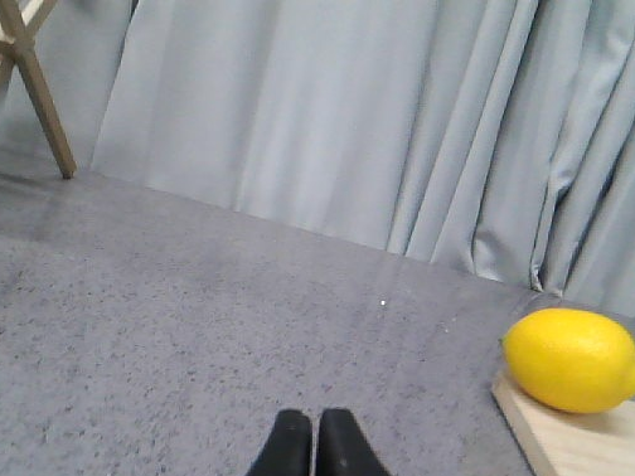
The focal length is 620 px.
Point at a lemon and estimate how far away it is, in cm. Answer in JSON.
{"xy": [575, 359], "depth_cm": 39.3}
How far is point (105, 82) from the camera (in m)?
0.74
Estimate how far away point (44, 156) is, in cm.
77.3
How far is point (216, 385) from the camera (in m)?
0.37
